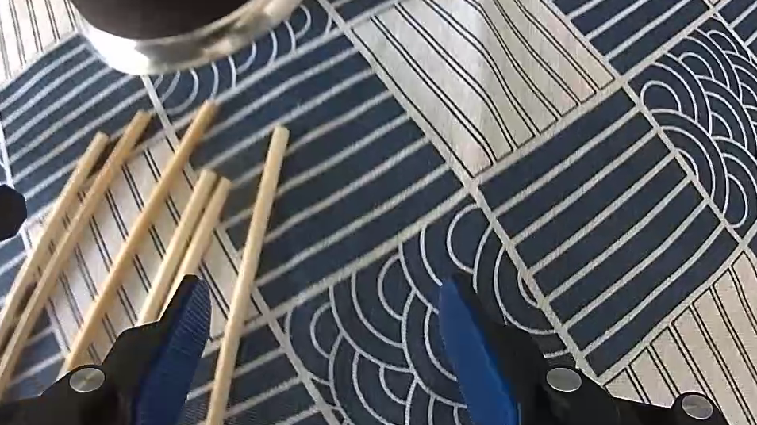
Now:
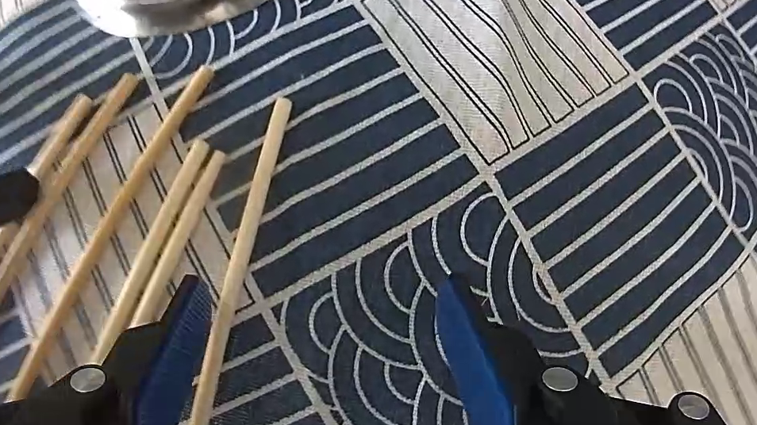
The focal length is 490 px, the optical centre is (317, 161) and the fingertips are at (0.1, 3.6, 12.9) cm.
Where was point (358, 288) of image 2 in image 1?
[354, 298]
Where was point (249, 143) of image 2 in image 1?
[252, 170]
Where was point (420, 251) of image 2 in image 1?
[411, 262]
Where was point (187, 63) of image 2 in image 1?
[194, 98]
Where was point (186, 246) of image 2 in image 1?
[199, 266]
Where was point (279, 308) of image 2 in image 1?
[283, 319]
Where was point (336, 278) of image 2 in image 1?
[334, 290]
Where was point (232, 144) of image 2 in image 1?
[236, 171]
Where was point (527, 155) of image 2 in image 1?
[511, 166]
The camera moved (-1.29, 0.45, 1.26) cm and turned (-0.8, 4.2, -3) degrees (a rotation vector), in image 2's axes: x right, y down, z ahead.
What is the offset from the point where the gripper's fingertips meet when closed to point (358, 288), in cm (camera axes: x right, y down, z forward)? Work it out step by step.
Match in image 1: (354, 298)
Lens distortion: small
With the camera's turn undone = (354, 298) rotated by (0.8, -4.2, 3) degrees = (311, 291)
Shift in x = 311 - 358 = -47 px
Pixels from centre = 311 - 317 = -6 px
Depth = (focal length * move right - pixels from centre * move ahead) / shift = (490 * (-1.29) - (-6) * 1.26) / (-47) = (-632.1 - (-7.56)) / (-47) = -624.54 / (-47) = 13.3 cm
Right of the camera = (x - centre x) * depth / focal length = (358 - 317) * 13.3 / 490 = 1.1 cm
Down from the camera = (y - centre y) * depth / focal length = (288 - 161) * 13.3 / 490 = 3.4 cm
Offset = (right, down, depth) - fingertips = (1.1, 3.4, 13.3) - (0.1, 3.6, 12.9) = (1.0, -0.2, 0.4) cm
Would closing now pinch that exact spot? yes
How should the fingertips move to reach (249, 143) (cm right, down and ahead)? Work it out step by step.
Match in image 1: (252, 170)
Lens distortion: small
With the camera's turn undone = (252, 170) rotated by (0.8, -4.2, 3) degrees = (215, 159)
Shift in x = 215 - 249 = -34 px
Pixels from centre = 215 - 317 = -102 px
Depth = (focal length * move right - pixels from centre * move ahead) / shift = (490 * (-1.29) - (-102) * 1.26) / (-34) = (-632.1 - (-128.52)) / (-34) = -503.58 / (-34) = 14.8 cm
Right of the camera = (x - centre x) * depth / focal length = (249 - 317) * 14.8 / 490 = -2.1 cm
Down from the camera = (y - centre y) * depth / focal length = (143 - 161) * 14.8 / 490 = -0.5 cm
Offset = (right, down, depth) - fingertips = (-2.1, -0.5, 14.8) - (0.1, 3.6, 12.9) = (-2.2, -4.1, 1.9) cm
Would closing now pinch that exact spot? no
